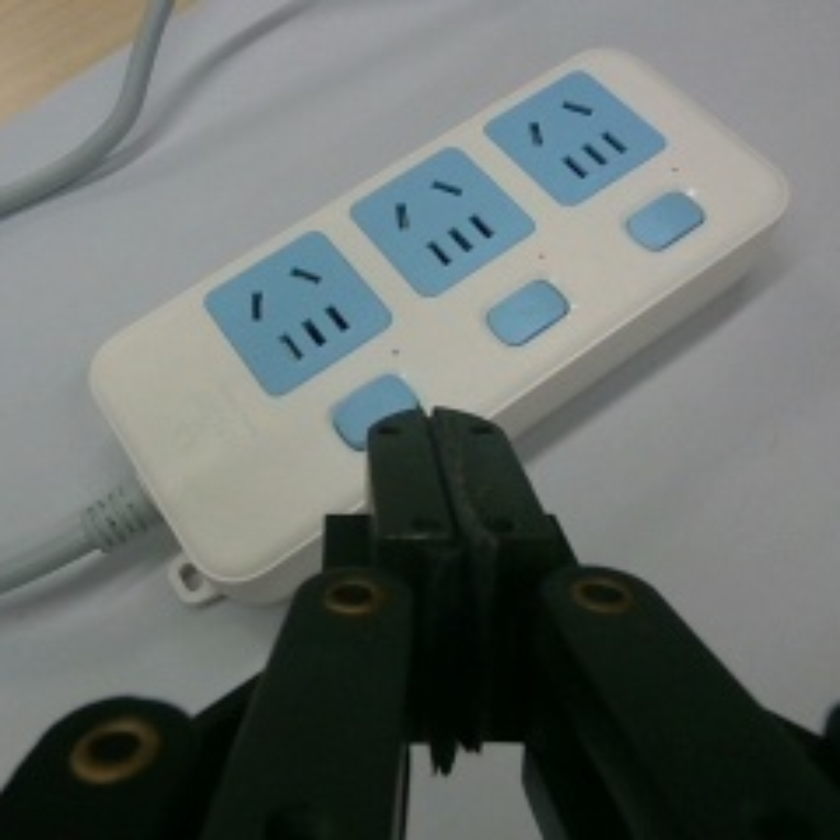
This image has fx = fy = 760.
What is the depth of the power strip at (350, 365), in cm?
18.8
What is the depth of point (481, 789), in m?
0.166
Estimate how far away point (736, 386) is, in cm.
19.6
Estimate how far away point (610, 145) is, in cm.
19.2
